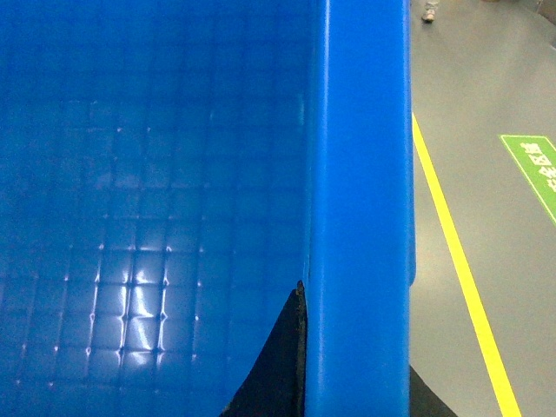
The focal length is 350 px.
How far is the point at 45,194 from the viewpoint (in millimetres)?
234

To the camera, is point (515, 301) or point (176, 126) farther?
point (515, 301)

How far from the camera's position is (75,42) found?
0.242 metres

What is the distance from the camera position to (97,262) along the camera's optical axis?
225mm

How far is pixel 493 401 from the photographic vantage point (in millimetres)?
1084

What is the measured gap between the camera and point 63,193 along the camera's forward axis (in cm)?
23.3

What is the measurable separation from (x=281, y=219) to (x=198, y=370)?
0.103 m

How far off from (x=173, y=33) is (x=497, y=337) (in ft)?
4.452

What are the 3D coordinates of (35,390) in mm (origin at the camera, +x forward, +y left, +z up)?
(210, 151, -106)

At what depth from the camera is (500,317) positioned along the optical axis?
123.7cm

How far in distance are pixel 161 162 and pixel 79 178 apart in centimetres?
5.7

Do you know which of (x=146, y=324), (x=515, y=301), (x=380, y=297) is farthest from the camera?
(x=515, y=301)

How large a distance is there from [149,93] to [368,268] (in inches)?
8.95

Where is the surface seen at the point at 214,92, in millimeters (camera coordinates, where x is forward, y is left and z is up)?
(235, 48, 84)

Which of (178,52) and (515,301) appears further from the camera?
(515,301)

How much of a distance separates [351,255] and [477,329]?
140.4 cm

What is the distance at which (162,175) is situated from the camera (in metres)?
0.231

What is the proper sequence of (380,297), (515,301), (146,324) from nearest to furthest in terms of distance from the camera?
(380,297), (146,324), (515,301)

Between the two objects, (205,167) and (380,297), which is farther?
(205,167)

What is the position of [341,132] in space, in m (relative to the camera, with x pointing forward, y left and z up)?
(0.066, -0.011, 0.016)

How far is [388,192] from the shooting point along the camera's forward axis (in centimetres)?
6.4

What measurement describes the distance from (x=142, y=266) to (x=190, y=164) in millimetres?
73

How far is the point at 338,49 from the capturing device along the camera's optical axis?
0.228 feet
